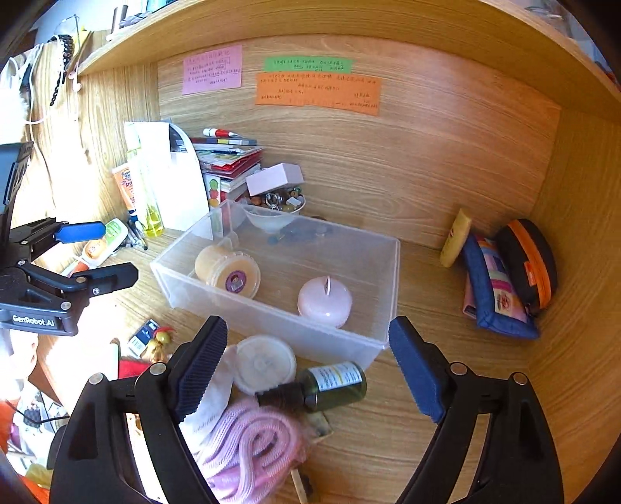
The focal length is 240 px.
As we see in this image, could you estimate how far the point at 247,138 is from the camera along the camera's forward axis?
15.63 inches

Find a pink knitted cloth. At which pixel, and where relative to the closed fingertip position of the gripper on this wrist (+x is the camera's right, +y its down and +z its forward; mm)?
(248, 445), offset (-49, 116, 18)

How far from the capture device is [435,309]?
0.977ft

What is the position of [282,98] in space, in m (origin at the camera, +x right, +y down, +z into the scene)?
(-0.041, -0.266, 0.335)

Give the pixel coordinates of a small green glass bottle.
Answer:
(333, 385)

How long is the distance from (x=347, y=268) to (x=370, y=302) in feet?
0.210

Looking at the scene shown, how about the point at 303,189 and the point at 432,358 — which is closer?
the point at 432,358

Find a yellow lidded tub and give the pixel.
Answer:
(226, 271)

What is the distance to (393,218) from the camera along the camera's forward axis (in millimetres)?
404

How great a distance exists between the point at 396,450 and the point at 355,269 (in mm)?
246

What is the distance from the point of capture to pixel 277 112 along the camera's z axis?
35.3cm

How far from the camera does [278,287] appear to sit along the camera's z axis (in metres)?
0.320

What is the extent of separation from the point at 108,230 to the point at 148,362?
290 mm

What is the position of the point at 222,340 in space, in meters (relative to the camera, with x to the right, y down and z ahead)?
(-0.039, 0.038, 0.102)

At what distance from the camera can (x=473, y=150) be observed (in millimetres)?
281

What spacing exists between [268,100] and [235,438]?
0.460 m

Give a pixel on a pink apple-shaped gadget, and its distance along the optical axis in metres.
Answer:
(325, 301), 0.253 metres

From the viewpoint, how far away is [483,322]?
9.01 inches

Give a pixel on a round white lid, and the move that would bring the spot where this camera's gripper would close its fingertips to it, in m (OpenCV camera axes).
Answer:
(264, 364), offset (-0.040, 0.062, 0.075)

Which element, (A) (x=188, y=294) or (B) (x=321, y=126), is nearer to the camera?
(A) (x=188, y=294)

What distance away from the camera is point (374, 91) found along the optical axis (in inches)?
11.27

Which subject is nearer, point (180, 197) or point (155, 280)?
point (155, 280)
